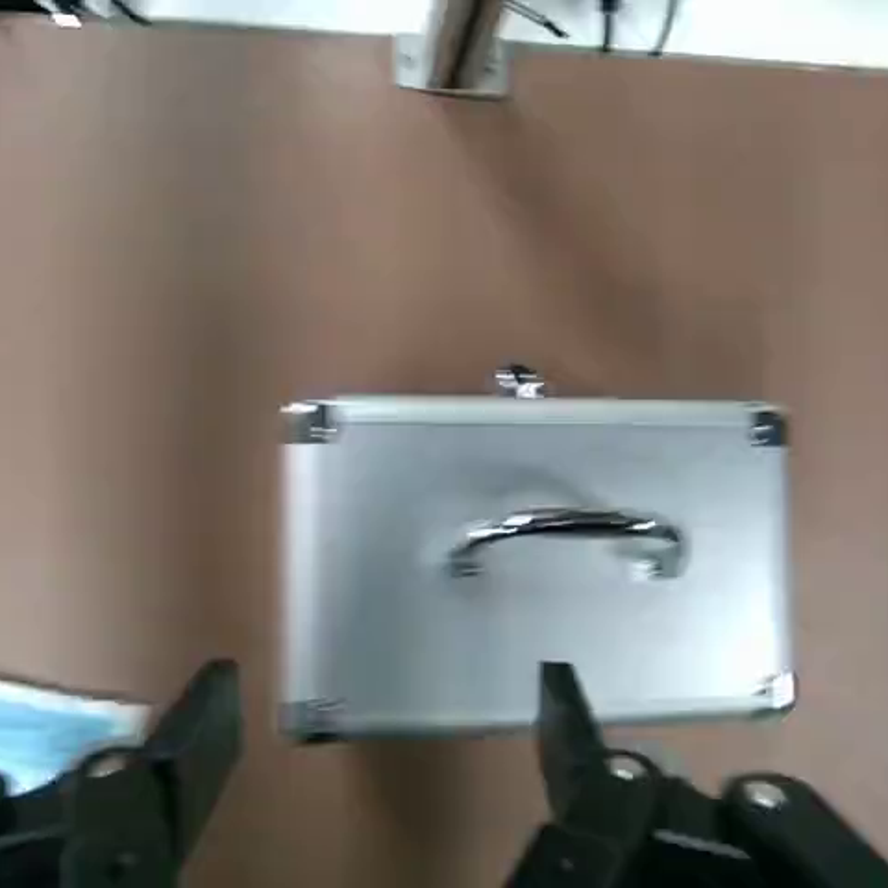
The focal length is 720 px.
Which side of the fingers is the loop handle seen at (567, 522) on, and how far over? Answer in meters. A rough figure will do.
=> right 0.07 meters
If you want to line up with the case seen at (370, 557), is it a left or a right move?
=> left
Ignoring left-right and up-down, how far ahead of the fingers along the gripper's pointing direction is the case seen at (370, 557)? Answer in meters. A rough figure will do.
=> 0.17 meters
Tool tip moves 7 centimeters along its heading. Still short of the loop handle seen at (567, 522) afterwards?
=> yes
